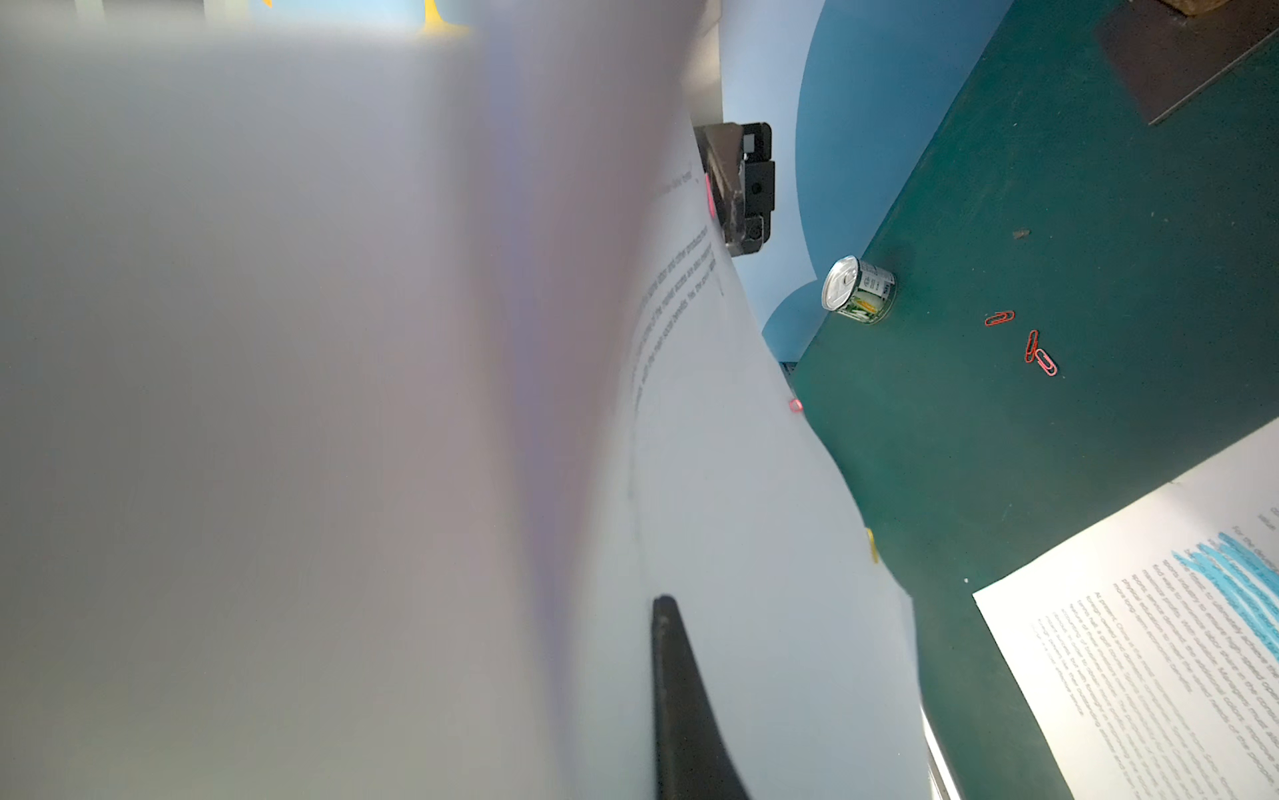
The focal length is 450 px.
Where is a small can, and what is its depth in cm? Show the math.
Location: (857, 290)
Opposite edges: (826, 277), (891, 304)
Apparent span = sqrt((891 - 826)**2 + (304 - 277)**2) = 70 px
Physical span ~ 9.2 cm
Distance = focal length * physical span / apparent span = 450 * 9.2 / 70 = 59.1 cm
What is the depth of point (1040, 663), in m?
0.332
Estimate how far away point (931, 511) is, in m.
0.458
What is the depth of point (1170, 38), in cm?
36.3
